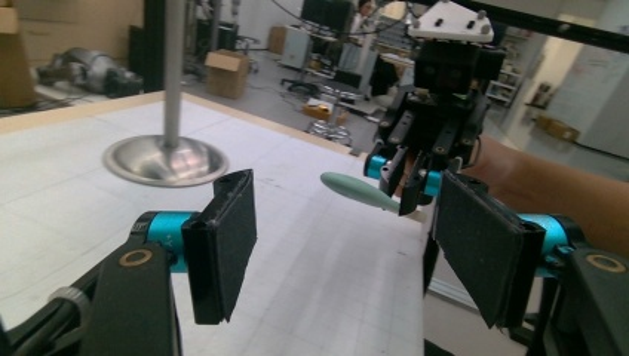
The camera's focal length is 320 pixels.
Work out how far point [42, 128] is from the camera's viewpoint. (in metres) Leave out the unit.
0.414

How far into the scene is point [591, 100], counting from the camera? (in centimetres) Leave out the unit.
393.7

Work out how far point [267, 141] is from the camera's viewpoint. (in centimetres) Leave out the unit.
55.5

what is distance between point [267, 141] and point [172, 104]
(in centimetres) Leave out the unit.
19.5

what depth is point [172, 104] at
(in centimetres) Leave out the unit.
38.3

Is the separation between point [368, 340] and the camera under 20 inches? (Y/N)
Y

